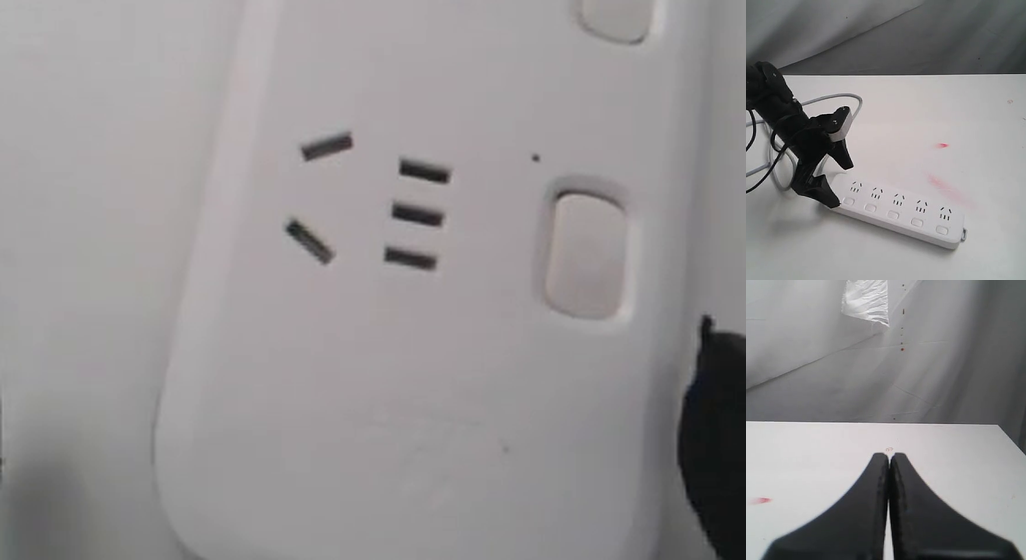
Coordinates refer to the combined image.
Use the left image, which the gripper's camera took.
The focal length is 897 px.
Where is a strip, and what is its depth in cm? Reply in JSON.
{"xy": [450, 273], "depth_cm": 12.7}
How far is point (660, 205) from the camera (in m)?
0.135
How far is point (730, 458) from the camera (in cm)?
11.2
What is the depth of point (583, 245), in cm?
13.2
